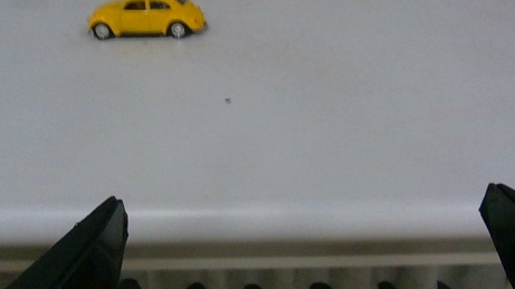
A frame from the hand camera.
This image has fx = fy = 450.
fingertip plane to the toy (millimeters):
388
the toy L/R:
left
